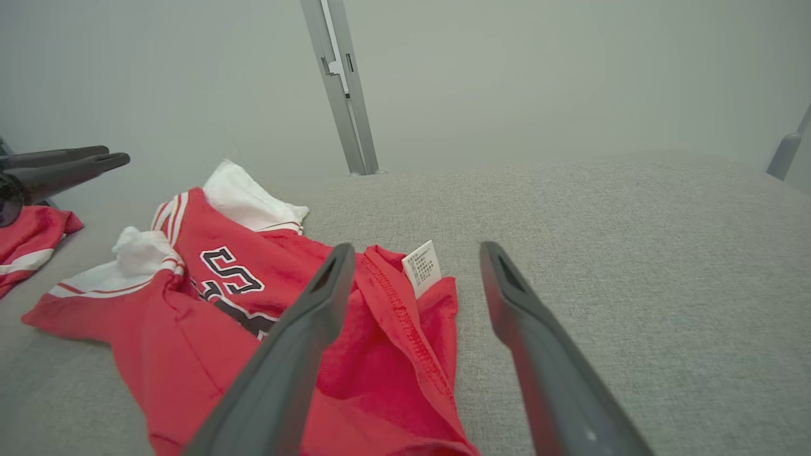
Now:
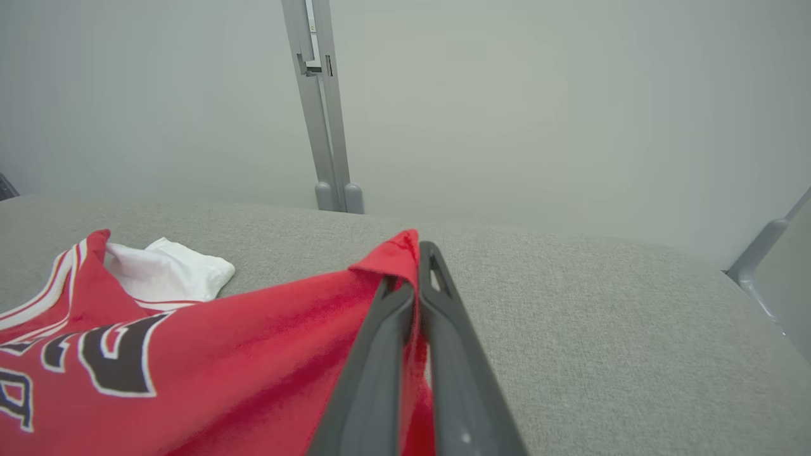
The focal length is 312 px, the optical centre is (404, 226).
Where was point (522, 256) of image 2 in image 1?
[550, 168]
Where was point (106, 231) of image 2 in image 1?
[202, 190]
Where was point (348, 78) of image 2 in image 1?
[367, 70]
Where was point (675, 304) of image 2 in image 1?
[695, 177]
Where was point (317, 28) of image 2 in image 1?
[335, 32]
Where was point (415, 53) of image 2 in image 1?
[423, 36]
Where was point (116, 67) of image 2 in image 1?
[166, 97]
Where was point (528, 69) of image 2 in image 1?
[525, 32]
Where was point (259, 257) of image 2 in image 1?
[326, 200]
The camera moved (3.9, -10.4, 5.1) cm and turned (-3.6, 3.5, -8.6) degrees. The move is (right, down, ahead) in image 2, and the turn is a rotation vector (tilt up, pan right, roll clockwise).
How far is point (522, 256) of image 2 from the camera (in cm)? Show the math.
In image 1: (550, 168)
Lens distortion: small
With the camera's turn undone = (550, 168) rotated by (3.6, -3.5, 8.6) degrees = (537, 170)
Parallax in y = 170 - 256 = -86 px
Pixels from centre = 170 - 226 = -56 px
Depth = (focal length * move down - pixels from centre * move ahead) / parallax = (312 * (-10.4) - (-56) * 5.1) / (-86) = (-3244.8 - (-285.6)) / (-86) = -2959.2 / (-86) = 34.4 cm
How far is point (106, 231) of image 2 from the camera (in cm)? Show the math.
In image 1: (202, 190)
Lens distortion: too large to triangulate
Estimated depth: about 28.7 cm
